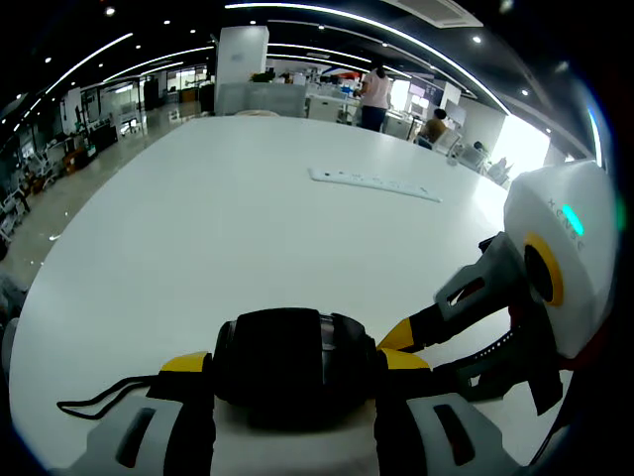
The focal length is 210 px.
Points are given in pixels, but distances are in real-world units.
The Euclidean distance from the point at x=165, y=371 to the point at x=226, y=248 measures 159 millimetres.
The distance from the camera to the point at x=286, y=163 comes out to 384 millimetres.
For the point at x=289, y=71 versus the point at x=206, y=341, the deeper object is the point at x=289, y=71.
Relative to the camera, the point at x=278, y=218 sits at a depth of 258 millimetres.
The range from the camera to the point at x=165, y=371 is 67 millimetres.
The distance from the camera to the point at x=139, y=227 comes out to 214 millimetres.
